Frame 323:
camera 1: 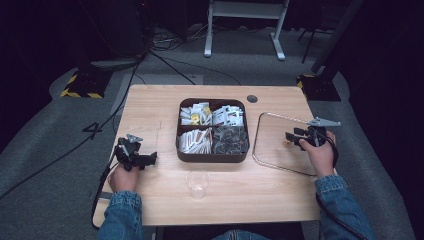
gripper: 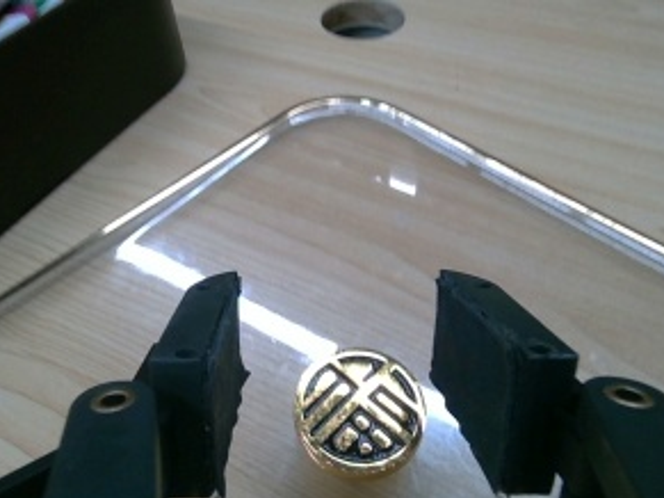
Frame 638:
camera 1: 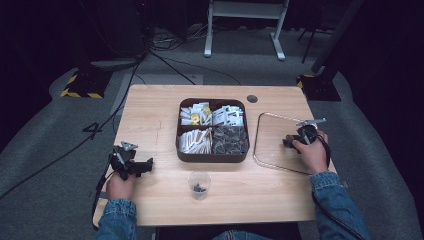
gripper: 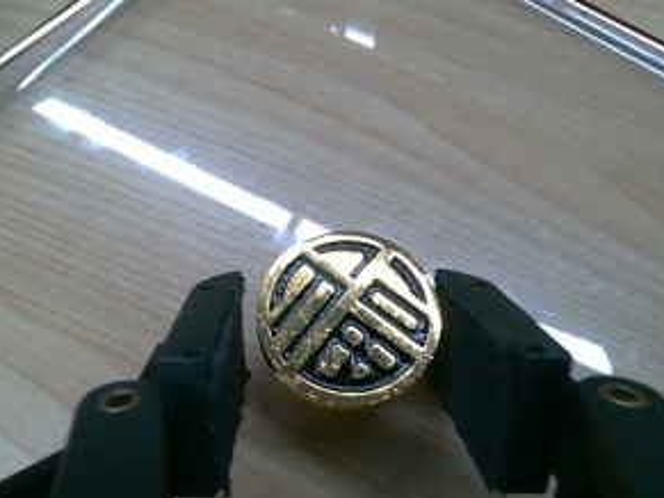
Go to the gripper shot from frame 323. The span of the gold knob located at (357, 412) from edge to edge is 3.6 cm.
